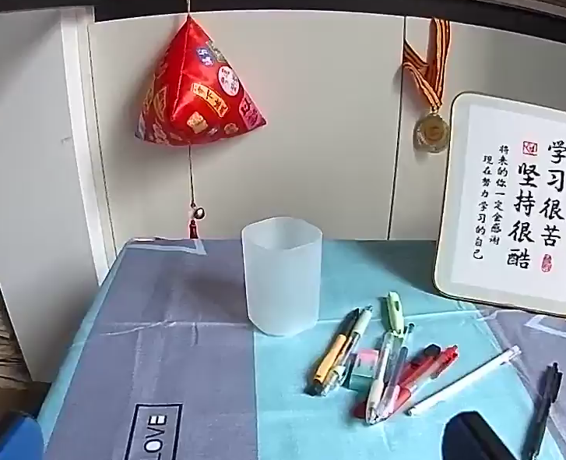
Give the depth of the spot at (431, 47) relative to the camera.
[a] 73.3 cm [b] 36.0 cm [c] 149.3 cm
a
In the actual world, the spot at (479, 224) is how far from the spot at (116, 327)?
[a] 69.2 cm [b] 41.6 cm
b
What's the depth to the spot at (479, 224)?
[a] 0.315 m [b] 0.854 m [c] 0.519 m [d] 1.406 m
c
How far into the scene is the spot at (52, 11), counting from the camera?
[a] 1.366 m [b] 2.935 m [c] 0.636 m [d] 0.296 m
c
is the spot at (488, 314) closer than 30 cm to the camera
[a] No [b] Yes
a
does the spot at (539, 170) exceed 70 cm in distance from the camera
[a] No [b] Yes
a
